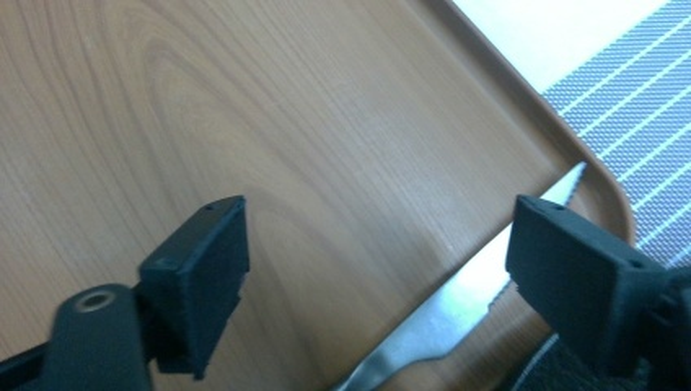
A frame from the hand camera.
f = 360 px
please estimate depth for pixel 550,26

Measured from the camera, pixel 550,26 is 0.170m away.

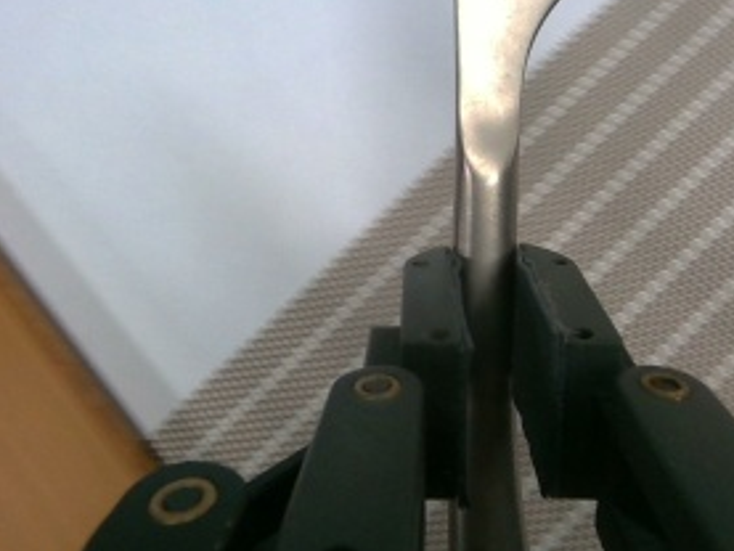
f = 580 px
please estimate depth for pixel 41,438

Measured from the camera, pixel 41,438 is 0.165m away.

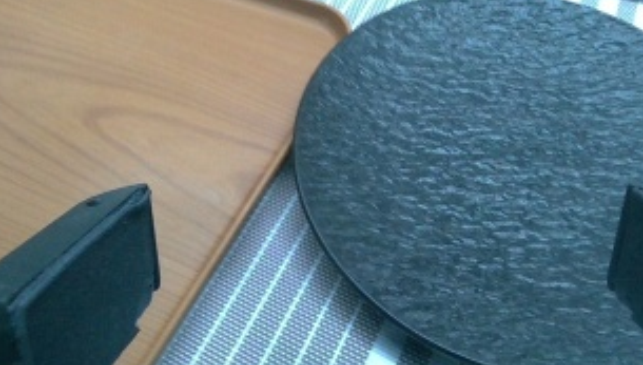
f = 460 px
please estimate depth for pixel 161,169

Measured from the camera, pixel 161,169 is 0.237m away.

